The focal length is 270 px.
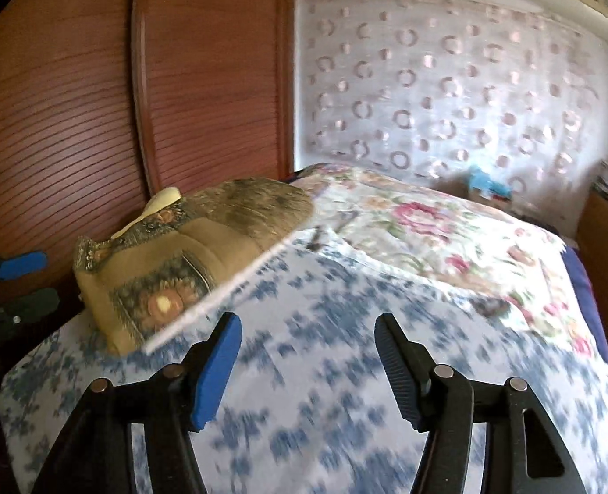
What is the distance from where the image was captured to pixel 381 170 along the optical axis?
200.1 cm

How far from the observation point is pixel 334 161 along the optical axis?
2.16m

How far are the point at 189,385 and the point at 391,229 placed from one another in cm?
93.6

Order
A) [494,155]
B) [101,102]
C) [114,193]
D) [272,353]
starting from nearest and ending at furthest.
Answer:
[272,353] < [101,102] < [114,193] < [494,155]

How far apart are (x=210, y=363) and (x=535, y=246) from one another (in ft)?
4.27

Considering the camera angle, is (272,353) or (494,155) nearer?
(272,353)

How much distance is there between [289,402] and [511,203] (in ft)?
6.07

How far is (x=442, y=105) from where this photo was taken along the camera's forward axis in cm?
153.6

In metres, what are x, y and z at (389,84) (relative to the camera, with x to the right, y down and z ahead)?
(0.596, -1.158, 1.642)

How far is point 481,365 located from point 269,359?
212mm

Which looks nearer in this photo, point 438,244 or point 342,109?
point 438,244

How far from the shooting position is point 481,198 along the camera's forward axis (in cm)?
147.2

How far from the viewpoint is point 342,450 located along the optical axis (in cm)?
16.8

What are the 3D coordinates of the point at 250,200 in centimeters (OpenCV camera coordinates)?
(-7.7, -6.7, 39.0)

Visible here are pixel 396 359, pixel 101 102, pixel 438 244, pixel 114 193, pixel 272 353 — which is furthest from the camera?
pixel 438 244

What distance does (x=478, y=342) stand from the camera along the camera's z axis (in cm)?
23.5

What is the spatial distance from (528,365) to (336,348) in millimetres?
221

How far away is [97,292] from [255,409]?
211 mm

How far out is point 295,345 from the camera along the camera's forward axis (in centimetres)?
25.4

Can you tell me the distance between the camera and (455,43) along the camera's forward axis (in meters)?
1.24

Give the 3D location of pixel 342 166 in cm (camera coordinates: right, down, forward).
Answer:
(20.3, -43.0, 142.6)

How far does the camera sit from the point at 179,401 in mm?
62

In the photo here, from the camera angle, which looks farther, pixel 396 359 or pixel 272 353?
pixel 272 353
